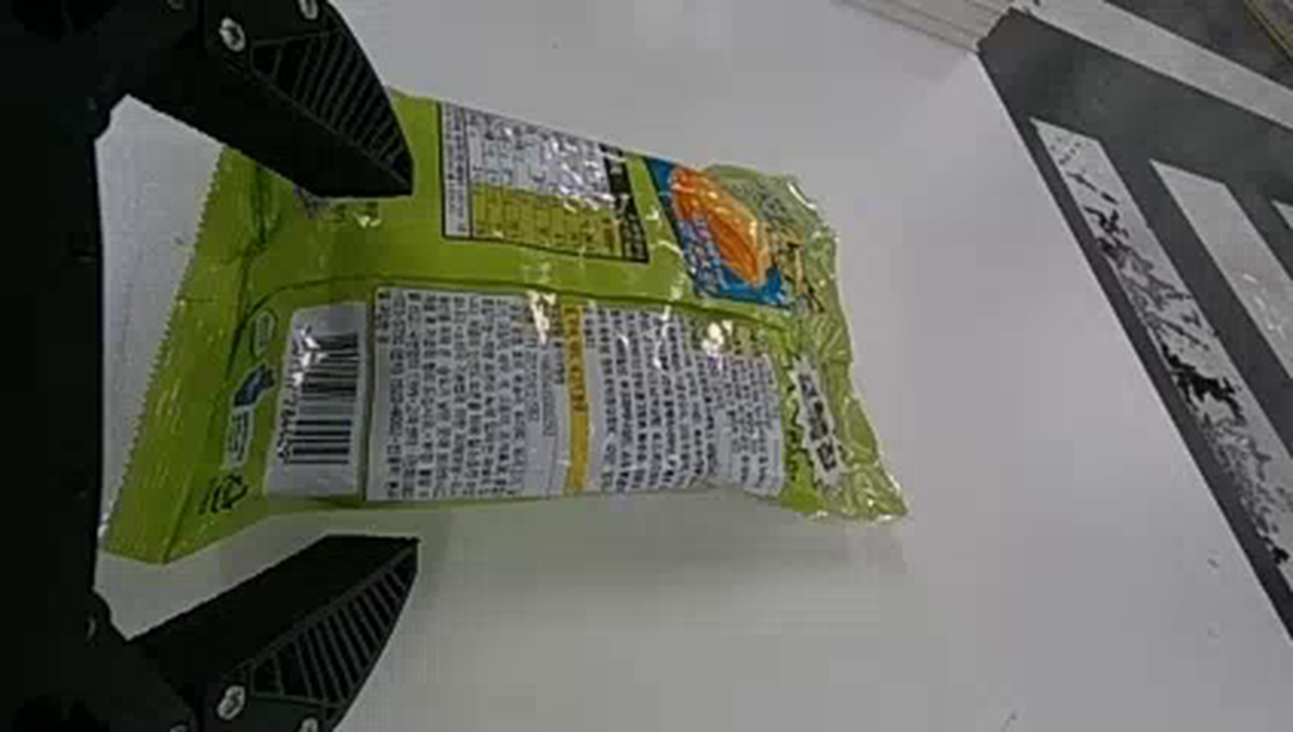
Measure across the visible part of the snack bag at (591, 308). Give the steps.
Physical span ~ 23.0 cm
Endpoints: (168, 334), (838, 294)
Apparent span = sqrt((838 - 168)**2 + (334 - 294)**2) = 671 px
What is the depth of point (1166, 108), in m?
3.17
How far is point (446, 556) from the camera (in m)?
0.20
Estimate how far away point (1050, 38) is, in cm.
298.9
